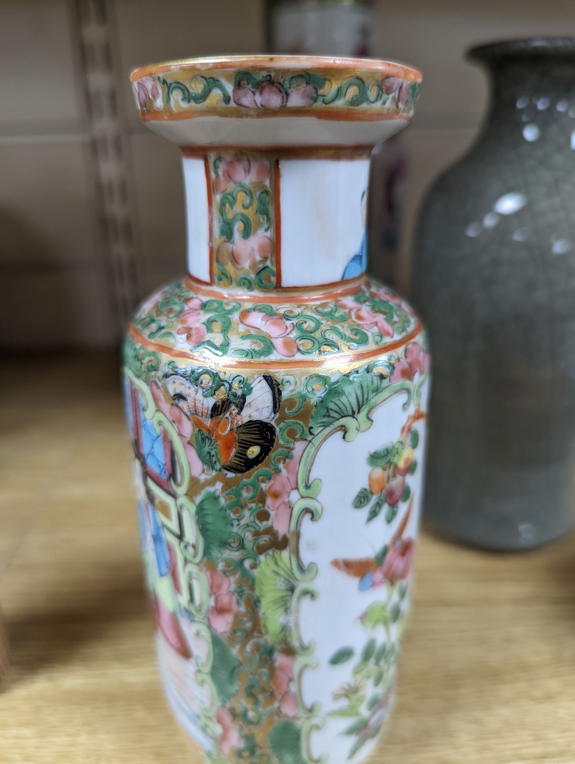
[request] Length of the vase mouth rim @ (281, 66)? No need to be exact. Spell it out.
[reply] Eight centimetres
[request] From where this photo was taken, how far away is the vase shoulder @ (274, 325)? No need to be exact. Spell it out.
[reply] Twenty-seven centimetres
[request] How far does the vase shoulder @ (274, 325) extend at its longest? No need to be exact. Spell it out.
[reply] Nine centimetres
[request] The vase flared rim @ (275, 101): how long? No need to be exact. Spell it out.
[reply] Eight centimetres
